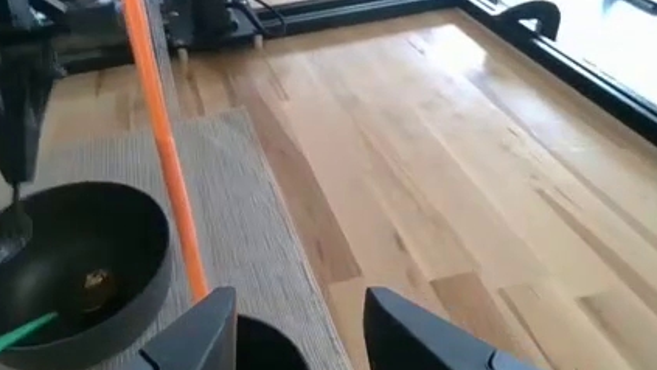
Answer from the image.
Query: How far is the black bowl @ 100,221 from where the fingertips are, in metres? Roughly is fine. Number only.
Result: 0.32
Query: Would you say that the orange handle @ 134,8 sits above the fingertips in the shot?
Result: Yes
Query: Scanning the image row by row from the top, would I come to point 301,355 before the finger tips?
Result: No
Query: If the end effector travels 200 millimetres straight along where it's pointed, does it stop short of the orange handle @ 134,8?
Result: No
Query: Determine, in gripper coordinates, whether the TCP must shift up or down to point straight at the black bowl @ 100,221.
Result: down
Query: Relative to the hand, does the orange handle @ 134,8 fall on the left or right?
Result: left
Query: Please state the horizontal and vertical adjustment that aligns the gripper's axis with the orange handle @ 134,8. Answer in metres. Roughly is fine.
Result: left by 0.05 and up by 0.06
